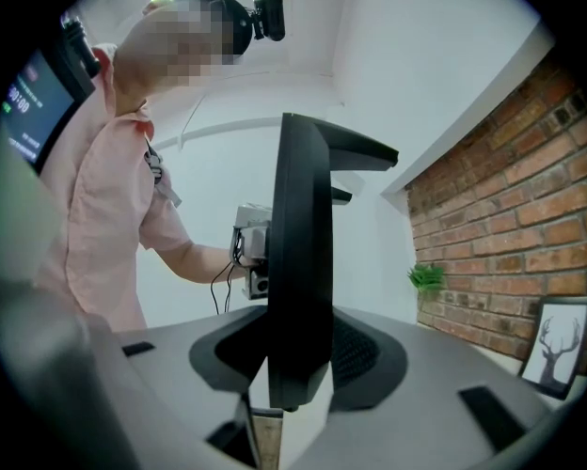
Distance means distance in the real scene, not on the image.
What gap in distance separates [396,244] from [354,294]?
31.7cm

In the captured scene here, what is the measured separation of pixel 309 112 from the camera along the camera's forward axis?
91.1cm

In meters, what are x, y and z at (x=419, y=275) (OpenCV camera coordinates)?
(0.498, 0.163, 0.438)

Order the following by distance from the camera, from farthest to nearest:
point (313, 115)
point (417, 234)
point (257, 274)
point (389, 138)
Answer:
1. point (313, 115)
2. point (417, 234)
3. point (389, 138)
4. point (257, 274)

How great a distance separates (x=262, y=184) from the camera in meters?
0.839

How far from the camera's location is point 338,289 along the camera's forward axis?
0.633m

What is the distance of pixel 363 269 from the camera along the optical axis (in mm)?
631

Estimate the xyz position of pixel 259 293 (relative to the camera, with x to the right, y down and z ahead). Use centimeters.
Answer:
(-4.9, 8.3, 18.9)

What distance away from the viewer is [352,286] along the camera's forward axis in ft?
2.052

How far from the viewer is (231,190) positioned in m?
0.842

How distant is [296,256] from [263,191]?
0.806 m

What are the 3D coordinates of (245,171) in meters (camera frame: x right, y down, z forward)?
(-0.323, -0.422, 0.871)

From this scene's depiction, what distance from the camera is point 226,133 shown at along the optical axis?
3.197 ft

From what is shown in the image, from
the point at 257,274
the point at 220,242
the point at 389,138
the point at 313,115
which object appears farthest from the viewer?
the point at 313,115

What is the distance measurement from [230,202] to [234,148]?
1.544 feet

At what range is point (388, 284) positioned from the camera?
0.558 m

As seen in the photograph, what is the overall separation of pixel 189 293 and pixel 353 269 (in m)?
0.859

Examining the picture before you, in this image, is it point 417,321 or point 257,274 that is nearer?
point 257,274

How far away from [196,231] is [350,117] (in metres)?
1.345

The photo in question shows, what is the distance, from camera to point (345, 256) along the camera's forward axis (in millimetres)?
664

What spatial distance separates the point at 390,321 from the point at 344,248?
643 mm

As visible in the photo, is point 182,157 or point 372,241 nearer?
point 372,241

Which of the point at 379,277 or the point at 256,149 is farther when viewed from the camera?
the point at 256,149
